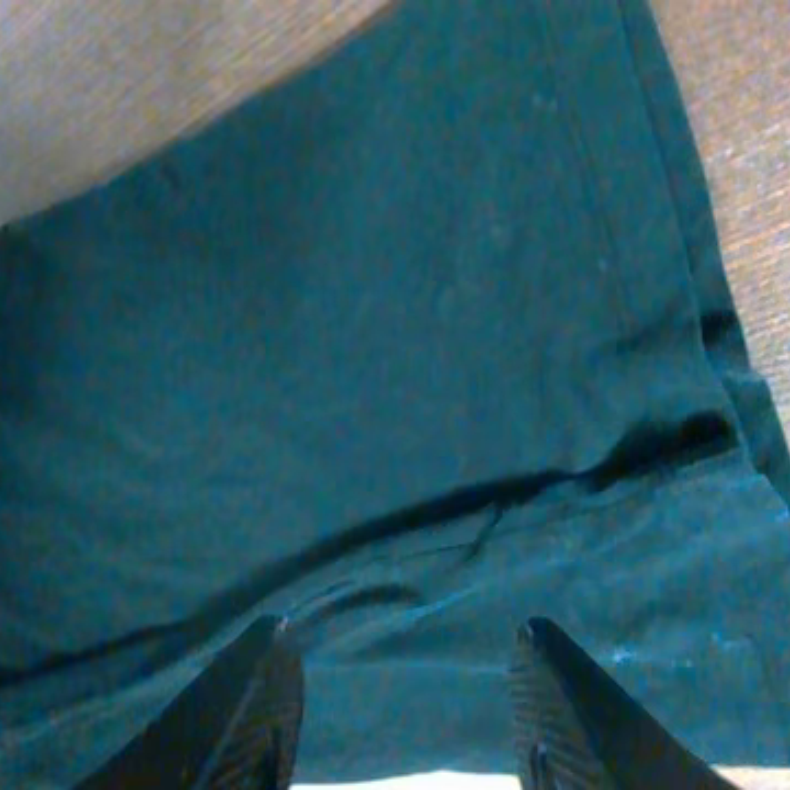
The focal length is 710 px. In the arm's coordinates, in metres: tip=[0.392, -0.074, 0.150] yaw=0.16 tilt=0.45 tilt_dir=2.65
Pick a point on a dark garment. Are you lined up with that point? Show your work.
Dark garment: at (334, 385)
Going straight down, the gripper lands at: (572, 428)
Offset right in the picture: about -0.090 m
Offset up in the picture: about 0.009 m
Picture right, in the arm's axes = (cos(yaw), sin(yaw)) = (cos(0.16), sin(0.16)) = (0.987, 0.159)
Picture up, in the arm's axes = (-sin(yaw), cos(yaw)) = (-0.159, 0.987)
Move = offset right * picture right + offset up * picture up = -0.090 * (0.987, 0.159) + 0.009 * (-0.159, 0.987) = (-0.090, -0.005) m
Goal = tip + move = (0.392, -0.074) + (-0.090, -0.005) = (0.302, -0.079) m
Length of the move = sqrt((-0.090)^2 + (-0.005)^2) = 0.090 m
Lined up (within 0.02 m)? 0.090 >= 0.02, so no
